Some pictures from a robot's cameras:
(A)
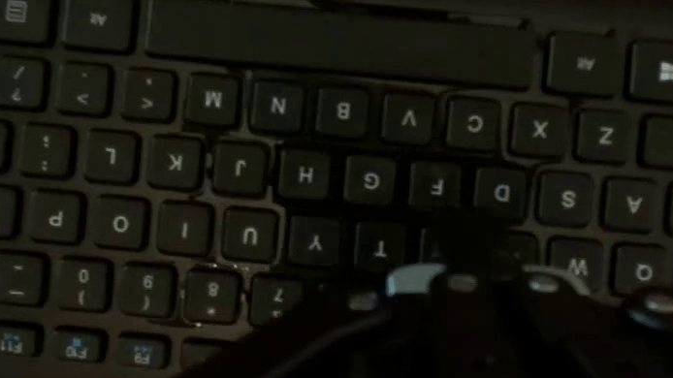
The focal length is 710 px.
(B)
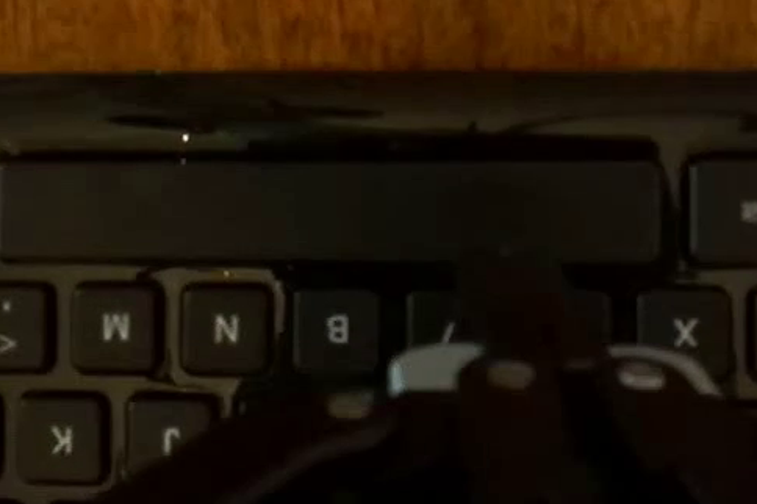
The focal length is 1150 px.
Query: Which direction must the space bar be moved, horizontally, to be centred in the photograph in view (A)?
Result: right
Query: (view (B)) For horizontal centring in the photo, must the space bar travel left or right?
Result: right
